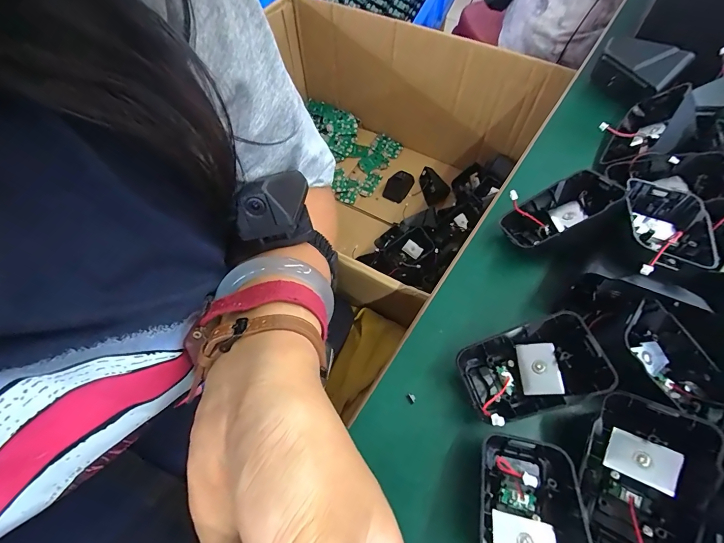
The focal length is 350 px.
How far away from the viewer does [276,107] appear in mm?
203

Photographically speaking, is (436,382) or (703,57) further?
(703,57)

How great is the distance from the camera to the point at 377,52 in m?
0.613

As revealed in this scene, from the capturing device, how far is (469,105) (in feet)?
1.971

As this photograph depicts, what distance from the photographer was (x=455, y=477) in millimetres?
190

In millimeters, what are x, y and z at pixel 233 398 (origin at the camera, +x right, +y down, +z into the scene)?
(-47, 47, 128)

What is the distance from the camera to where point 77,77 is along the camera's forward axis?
11.1 centimetres

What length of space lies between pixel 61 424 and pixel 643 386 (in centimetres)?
27.6

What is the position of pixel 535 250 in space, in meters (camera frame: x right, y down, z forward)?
(0.122, -0.015, 0.244)

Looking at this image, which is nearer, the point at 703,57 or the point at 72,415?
the point at 72,415

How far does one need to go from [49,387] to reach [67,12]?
0.469ft

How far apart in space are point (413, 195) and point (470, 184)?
10.8cm

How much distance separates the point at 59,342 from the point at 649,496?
27.0 centimetres

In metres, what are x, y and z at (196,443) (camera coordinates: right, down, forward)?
(-0.061, 0.063, 0.127)

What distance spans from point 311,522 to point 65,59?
158 millimetres

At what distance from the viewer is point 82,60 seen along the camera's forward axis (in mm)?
110

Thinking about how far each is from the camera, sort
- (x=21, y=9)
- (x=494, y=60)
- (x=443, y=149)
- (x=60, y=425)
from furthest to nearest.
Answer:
(x=443, y=149) > (x=494, y=60) > (x=60, y=425) > (x=21, y=9)

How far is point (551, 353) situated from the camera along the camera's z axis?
19.5cm

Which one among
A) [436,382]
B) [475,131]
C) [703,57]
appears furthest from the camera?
[475,131]

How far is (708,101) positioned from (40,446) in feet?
1.550

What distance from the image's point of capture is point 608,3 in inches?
23.19

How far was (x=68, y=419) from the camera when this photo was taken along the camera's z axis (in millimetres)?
159

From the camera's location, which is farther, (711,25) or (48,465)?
(711,25)
